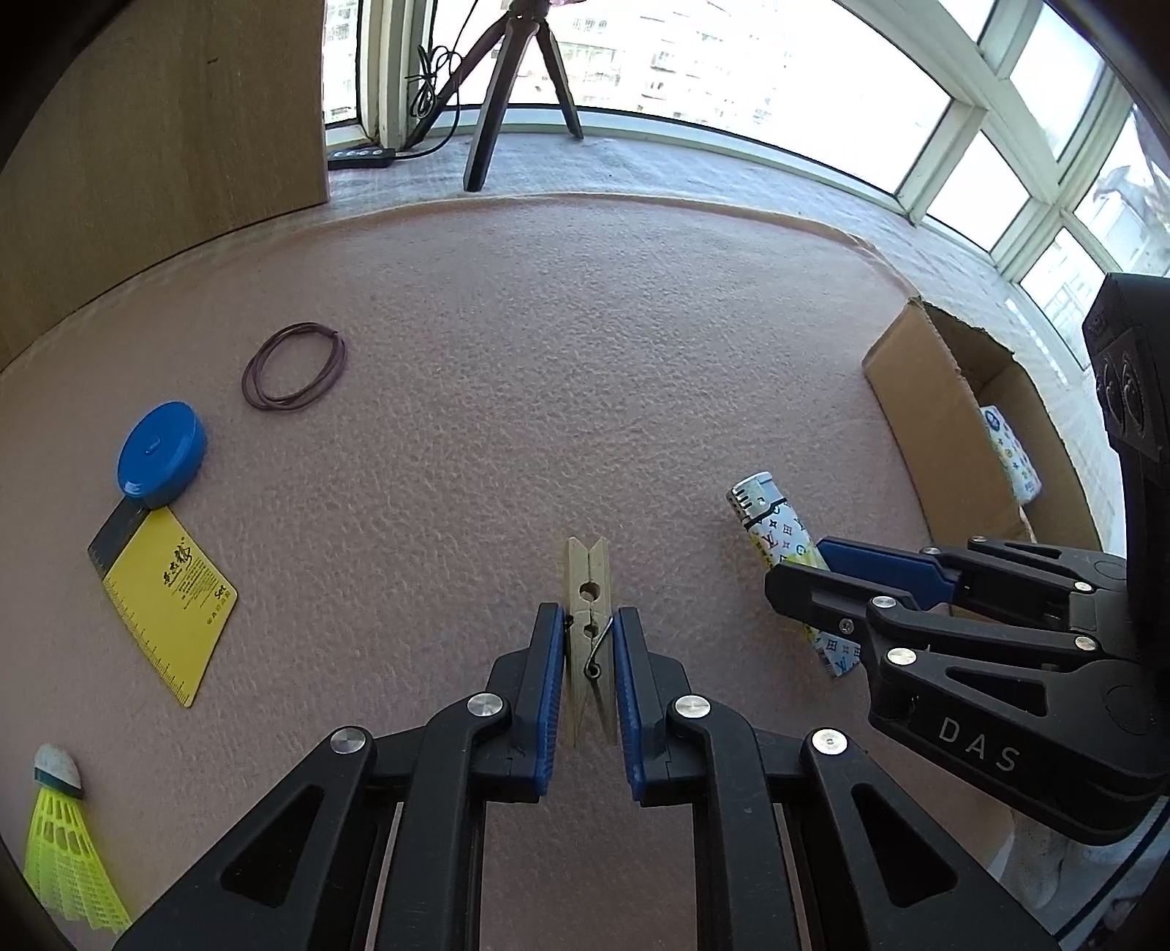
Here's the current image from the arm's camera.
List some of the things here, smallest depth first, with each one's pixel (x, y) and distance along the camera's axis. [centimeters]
- patterned lighter: [771, 523]; 15.6 cm
- black power strip: [371, 156]; 27.2 cm

